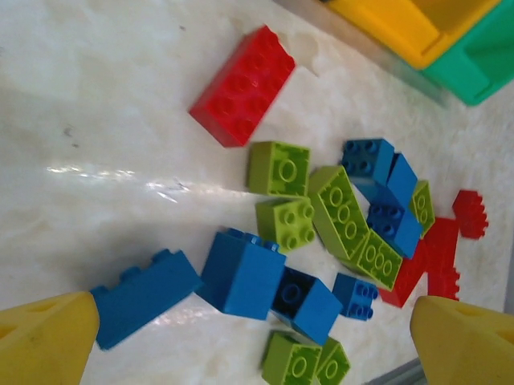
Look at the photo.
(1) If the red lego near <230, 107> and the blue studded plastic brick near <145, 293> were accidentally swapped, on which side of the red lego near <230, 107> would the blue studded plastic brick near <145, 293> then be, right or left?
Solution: right
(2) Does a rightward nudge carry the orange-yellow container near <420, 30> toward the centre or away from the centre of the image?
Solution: away from the centre
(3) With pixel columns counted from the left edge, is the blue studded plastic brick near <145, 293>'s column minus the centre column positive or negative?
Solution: negative
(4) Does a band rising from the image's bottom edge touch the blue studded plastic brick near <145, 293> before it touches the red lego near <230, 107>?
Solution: yes
